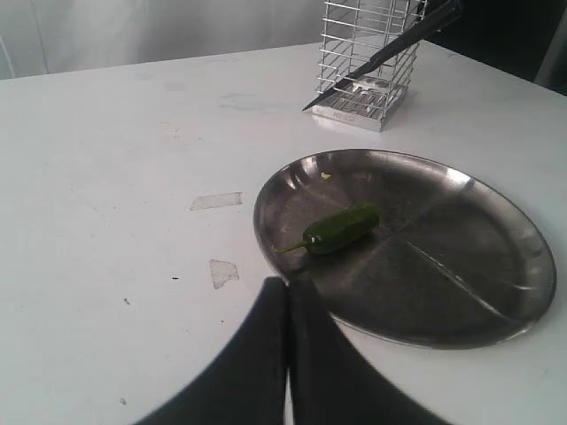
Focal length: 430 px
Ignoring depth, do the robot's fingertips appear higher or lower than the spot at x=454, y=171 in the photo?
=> Lower.
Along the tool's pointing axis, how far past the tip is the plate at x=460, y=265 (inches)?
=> 8.6 in.
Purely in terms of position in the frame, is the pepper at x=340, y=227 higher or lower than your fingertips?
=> Higher.
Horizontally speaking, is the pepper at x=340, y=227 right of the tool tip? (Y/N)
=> Y.
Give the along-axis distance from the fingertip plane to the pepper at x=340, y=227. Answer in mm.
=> 225 mm.
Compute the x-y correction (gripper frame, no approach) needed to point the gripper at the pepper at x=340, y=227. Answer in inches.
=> Right by 1.8 in / down by 3.2 in.
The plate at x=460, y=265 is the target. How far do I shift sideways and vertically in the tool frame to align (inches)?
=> Right by 5.7 in / down by 4.4 in.
